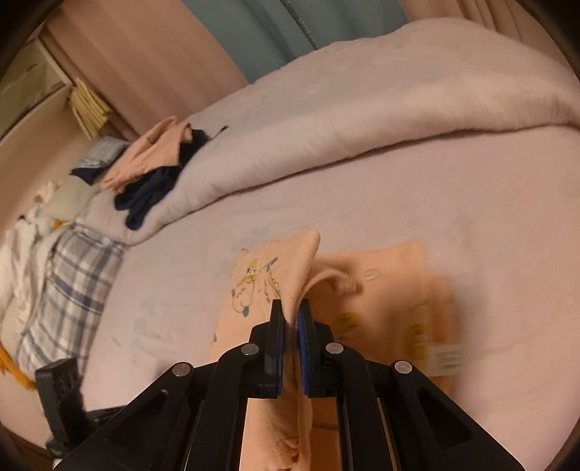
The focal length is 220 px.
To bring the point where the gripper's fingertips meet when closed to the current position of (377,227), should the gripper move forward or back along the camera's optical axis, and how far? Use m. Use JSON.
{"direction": "forward", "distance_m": 0.051}

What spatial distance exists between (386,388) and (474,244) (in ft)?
0.438

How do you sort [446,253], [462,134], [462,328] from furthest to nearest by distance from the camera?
1. [462,134]
2. [446,253]
3. [462,328]

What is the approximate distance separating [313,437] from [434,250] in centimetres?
15.6

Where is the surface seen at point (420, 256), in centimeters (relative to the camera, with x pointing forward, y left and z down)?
(14.1, -9.3, 0.5)

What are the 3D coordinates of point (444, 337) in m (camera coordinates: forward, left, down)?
(0.106, -0.095, 0.055)

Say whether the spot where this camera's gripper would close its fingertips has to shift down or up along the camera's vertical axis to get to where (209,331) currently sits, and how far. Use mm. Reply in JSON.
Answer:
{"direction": "down", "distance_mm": 47}

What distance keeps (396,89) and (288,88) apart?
297 mm

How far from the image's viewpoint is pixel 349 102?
0.210m

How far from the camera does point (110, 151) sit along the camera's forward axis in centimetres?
65.0

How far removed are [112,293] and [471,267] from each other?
670mm

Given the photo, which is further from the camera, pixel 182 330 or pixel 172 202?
pixel 172 202

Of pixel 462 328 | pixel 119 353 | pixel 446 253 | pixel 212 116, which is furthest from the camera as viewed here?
pixel 212 116

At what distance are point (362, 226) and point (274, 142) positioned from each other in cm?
15.2

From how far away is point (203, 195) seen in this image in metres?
0.332

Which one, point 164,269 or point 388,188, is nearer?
point 388,188

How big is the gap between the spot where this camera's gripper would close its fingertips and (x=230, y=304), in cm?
4.4

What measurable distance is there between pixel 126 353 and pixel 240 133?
0.405 meters

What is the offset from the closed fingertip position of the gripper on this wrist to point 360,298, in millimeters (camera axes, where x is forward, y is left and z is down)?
(15, -47, -2)

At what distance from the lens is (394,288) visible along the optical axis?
0.138 meters

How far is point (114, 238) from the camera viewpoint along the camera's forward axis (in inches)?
18.84

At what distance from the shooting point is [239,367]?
2.64 inches

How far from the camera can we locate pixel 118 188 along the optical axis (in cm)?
36.4

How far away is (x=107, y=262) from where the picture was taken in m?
0.462

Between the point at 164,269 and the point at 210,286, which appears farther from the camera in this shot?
the point at 164,269

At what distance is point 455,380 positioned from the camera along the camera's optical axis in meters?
0.088

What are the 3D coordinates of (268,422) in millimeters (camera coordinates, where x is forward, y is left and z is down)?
(86, 11, 86)
